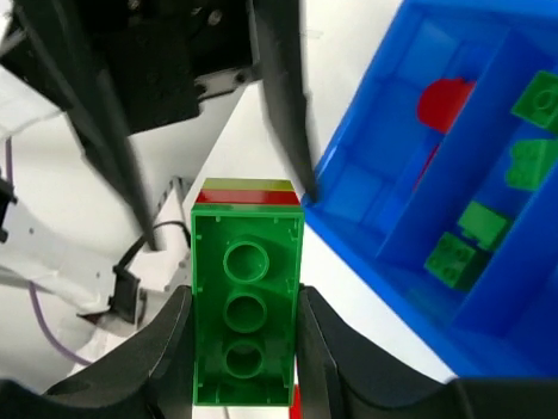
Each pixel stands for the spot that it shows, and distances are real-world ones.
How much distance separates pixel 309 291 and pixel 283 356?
0.140 ft

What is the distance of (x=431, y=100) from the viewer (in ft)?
1.259

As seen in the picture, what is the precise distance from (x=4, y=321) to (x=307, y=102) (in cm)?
122.4

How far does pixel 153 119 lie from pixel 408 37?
24.3 cm

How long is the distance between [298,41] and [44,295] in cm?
107.3

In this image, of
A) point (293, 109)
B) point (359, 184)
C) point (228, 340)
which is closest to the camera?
point (228, 340)

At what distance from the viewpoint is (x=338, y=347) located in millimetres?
92

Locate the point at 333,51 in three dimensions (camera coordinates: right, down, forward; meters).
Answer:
(0.067, -0.196, 0.596)

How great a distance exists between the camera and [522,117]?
0.325 m

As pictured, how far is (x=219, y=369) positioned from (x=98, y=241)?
101.0 centimetres

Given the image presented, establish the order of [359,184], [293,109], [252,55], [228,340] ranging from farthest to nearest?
1. [359,184]
2. [252,55]
3. [293,109]
4. [228,340]

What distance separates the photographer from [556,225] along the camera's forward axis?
0.281 metres

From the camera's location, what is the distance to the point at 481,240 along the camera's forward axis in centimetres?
31.4

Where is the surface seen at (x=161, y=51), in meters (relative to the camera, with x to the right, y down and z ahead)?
(-0.051, -0.068, 0.202)

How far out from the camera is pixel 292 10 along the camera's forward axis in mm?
179

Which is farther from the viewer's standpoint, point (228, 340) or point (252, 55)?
point (252, 55)

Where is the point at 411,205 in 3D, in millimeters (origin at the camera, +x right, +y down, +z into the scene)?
(96, -2, 343)

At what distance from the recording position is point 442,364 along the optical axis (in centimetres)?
35.1

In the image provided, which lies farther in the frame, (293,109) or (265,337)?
(293,109)

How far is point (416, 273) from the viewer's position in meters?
0.363

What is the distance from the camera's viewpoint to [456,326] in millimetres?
285

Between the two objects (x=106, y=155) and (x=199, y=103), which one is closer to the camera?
(x=106, y=155)
